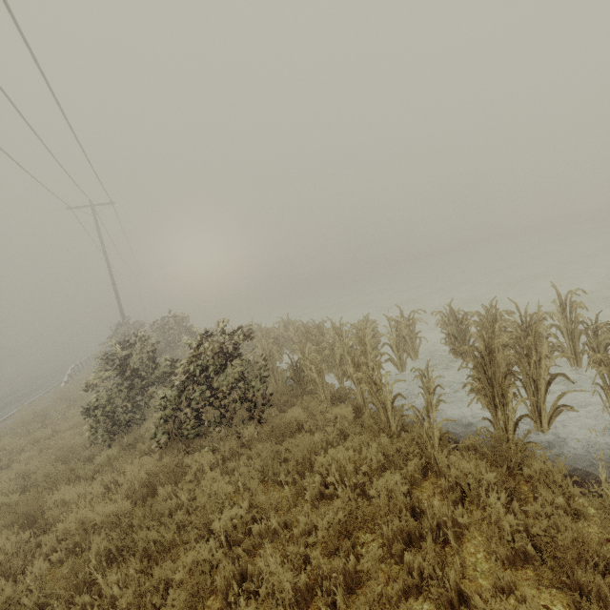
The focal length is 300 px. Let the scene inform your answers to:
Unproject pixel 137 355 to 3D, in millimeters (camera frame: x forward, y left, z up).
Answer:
(9008, 4940, -1478)

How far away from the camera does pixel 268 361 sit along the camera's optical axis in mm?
9531

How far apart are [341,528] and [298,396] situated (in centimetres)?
455

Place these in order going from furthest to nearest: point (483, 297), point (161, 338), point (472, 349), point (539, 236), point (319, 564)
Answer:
point (539, 236), point (161, 338), point (483, 297), point (472, 349), point (319, 564)

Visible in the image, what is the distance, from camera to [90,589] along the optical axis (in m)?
4.14

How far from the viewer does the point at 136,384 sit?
28.4 feet

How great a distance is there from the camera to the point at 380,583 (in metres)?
3.18

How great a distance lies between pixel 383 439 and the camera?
4609 millimetres

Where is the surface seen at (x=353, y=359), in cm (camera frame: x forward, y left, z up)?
(689, -109, -124)

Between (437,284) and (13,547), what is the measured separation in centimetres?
2693

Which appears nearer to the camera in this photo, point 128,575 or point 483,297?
point 128,575

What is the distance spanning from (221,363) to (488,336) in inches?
211

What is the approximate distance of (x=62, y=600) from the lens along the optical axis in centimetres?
386

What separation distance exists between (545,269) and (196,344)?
73.1ft

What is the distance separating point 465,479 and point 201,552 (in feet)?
11.2

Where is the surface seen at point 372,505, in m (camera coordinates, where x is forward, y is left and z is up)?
(4.38, -0.96, -2.88)

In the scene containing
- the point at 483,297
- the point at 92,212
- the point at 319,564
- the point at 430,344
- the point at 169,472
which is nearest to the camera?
the point at 319,564

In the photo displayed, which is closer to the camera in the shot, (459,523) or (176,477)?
(459,523)

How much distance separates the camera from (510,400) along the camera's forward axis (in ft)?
13.5

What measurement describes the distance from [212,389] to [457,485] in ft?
17.3

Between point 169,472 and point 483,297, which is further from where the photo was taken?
point 483,297
